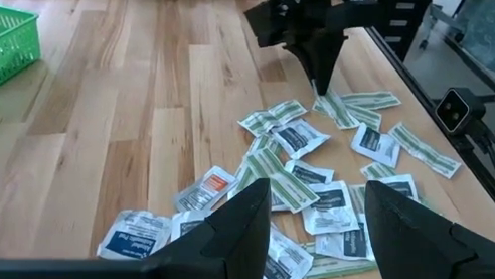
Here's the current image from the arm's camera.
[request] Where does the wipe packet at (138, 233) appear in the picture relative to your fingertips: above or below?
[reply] Below
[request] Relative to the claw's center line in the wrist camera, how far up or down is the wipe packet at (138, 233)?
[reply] Down by 0.116 m
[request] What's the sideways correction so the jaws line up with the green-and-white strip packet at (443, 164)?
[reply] Right by 0.166 m
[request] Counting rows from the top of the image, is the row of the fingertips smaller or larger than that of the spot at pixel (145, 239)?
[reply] Smaller
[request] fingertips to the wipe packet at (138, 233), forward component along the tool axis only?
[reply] 0.141 m
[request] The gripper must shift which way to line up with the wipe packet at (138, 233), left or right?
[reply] Left
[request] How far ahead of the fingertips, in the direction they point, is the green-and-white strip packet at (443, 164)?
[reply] 0.258 m
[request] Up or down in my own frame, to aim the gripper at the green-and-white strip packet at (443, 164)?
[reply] Down
